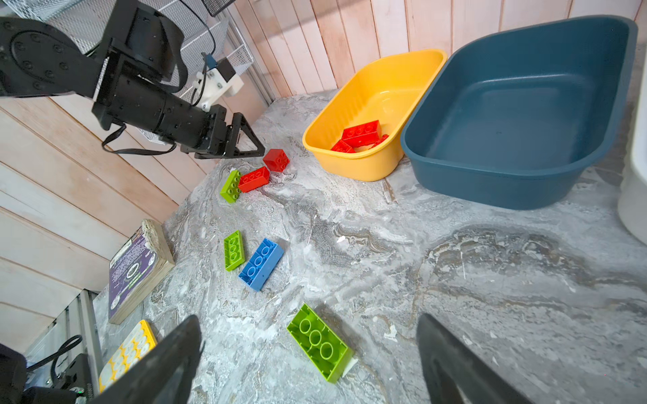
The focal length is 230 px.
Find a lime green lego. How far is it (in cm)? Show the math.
Location: (322, 345)
Edges: (293, 319), (343, 369)
Size in pixels = √((343 - 293)² + (369 - 319)²) = 71 px
Physical size ≈ 6.9 cm
Depth = focal length · physical size / size in pixels = 230 · 6.9 / 71 = 22.4 cm
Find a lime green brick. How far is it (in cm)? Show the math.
Location: (230, 192)
Edges: (226, 200), (240, 173)
Size in pixels = √((240 - 226)² + (200 - 173)²) = 30 px
Physical size ≈ 6.5 cm
Depth = focal length · physical size / size in pixels = 230 · 6.5 / 30 = 49.8 cm
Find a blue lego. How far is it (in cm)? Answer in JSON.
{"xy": [261, 264], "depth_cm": 32.6}
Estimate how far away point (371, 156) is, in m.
0.30
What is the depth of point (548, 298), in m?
0.19
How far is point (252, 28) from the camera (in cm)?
68.4
